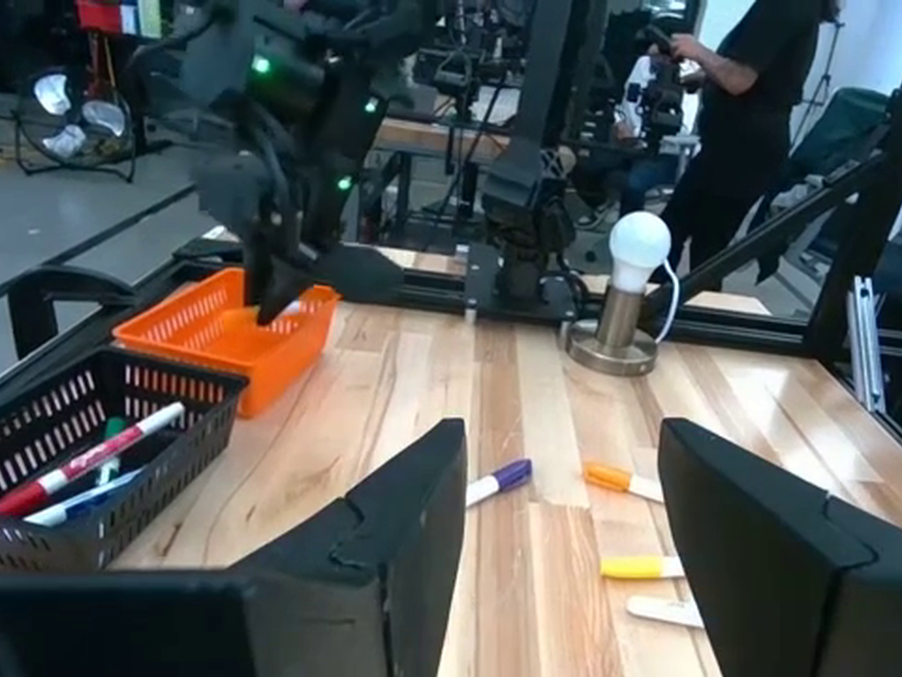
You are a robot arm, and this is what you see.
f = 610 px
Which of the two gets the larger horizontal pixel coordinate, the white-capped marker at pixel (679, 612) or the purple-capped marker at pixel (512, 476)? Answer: the white-capped marker
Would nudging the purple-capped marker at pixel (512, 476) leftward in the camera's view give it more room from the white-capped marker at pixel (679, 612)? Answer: yes
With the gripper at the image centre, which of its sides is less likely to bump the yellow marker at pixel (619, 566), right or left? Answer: left
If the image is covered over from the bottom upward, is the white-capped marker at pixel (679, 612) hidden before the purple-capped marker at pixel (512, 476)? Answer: yes
